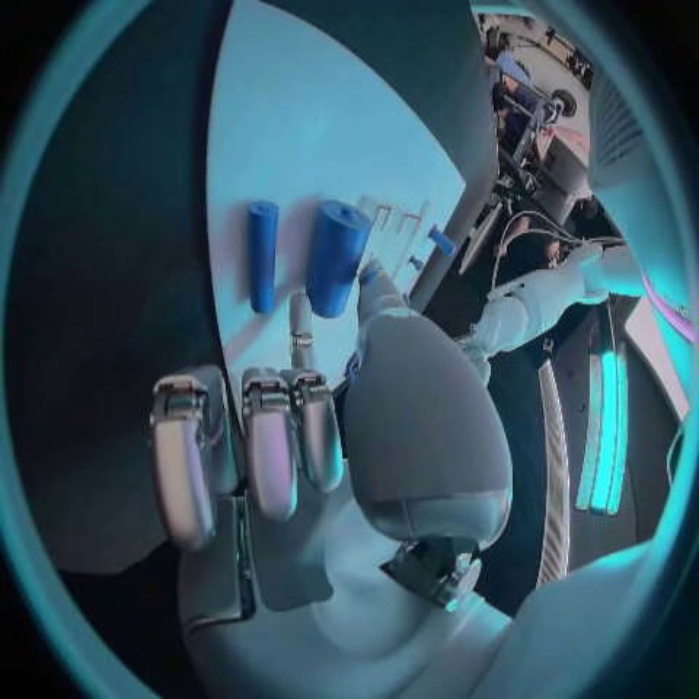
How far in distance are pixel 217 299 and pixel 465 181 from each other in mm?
383

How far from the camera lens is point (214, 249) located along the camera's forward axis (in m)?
0.079

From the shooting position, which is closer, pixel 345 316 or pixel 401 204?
pixel 401 204

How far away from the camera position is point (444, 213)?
0.871ft

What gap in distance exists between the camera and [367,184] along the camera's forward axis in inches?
4.88

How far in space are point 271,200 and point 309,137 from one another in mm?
33

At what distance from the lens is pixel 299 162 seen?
0.271 ft

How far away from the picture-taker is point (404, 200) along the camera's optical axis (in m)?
0.166

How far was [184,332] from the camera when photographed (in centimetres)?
9.1

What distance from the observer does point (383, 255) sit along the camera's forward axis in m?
0.180

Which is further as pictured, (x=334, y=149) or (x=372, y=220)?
(x=372, y=220)

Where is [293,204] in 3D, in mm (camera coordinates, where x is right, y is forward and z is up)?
(-29, 97, 65)

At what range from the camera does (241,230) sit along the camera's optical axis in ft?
0.276

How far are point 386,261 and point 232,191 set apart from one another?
0.506 ft

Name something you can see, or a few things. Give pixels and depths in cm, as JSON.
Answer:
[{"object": "thicker blue cylinder", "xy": [338, 258], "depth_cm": 10.9}]

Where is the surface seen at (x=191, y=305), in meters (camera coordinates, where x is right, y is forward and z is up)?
(-0.083, 0.087, 0.020)

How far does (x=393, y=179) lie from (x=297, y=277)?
104 millimetres

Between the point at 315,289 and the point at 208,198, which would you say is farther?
the point at 315,289
